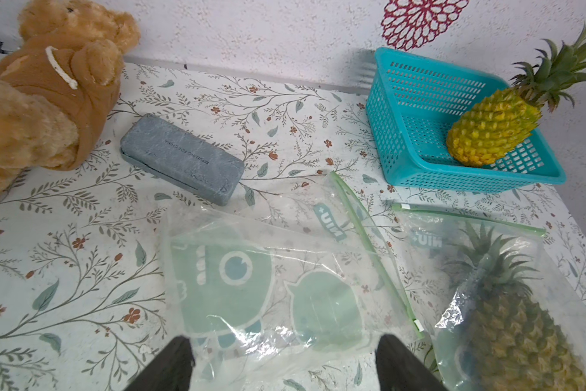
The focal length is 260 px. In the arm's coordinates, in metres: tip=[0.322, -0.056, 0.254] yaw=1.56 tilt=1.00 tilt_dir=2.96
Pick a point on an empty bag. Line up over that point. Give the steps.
Empty bag: pixel (259, 276)
Spot straight below the gripper: (236, 353)
Error right in the picture ≈ 0.021 m
Error up in the picture ≈ 0.084 m
Picture right, in the arm's axes = (cos(yaw), sin(yaw)) = (cos(1.56), sin(1.56)) = (0.011, 1.000)
Picture up, in the arm's axes = (-sin(yaw), cos(yaw)) = (-1.000, 0.011)
Move = error right × picture right + error up × picture up = 0.021 × (0.011, 1.000) + 0.084 × (-1.000, 0.011) = (-0.084, 0.022) m
Target = tip + move = (0.322, -0.056) + (-0.084, 0.022) = (0.238, -0.034) m
Distance to move = √((-0.084)² + 0.022²) = 0.087 m
Lined up already (within 0.02 m)? 0.087 ≥ 0.02, so no
